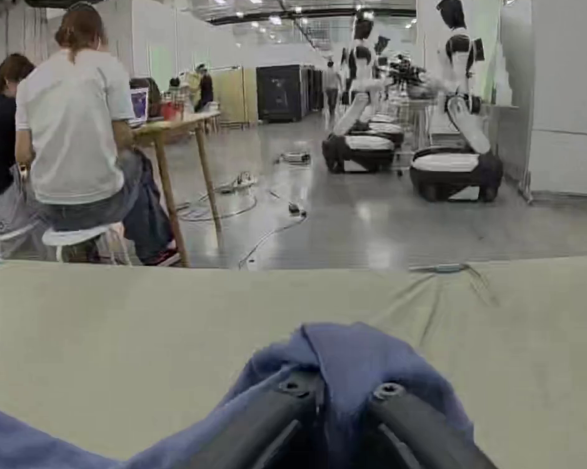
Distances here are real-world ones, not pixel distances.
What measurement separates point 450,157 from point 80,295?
2.421m

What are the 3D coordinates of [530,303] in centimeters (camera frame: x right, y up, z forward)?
(43.0, -13.6, 54.8)

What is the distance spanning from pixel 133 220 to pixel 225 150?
138.79 inches

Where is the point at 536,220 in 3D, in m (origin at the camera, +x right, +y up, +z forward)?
(1.619, 0.077, 2.000)

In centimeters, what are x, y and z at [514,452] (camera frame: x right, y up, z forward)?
(24.1, -25.9, 30.5)

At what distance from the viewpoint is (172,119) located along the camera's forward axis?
5.238ft

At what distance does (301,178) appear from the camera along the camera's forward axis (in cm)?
327.1

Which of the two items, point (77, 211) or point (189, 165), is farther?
point (189, 165)

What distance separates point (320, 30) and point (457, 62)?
5.273m

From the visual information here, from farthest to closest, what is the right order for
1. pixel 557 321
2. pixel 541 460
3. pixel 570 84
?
pixel 570 84 → pixel 557 321 → pixel 541 460

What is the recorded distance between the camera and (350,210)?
2.438m

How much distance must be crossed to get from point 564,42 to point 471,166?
1.229m

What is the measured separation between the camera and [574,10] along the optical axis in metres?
1.651

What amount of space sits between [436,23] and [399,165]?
278.2 cm

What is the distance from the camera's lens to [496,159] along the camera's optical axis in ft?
7.363

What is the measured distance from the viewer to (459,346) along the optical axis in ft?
1.615

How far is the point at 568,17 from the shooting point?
1695 mm

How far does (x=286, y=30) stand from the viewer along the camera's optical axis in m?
6.542

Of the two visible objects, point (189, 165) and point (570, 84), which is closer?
point (570, 84)

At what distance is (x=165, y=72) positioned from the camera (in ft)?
20.228

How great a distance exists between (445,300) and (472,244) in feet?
4.609

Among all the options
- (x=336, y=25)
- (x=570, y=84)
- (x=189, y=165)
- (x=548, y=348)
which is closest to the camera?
(x=548, y=348)

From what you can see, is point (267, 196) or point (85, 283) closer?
point (85, 283)
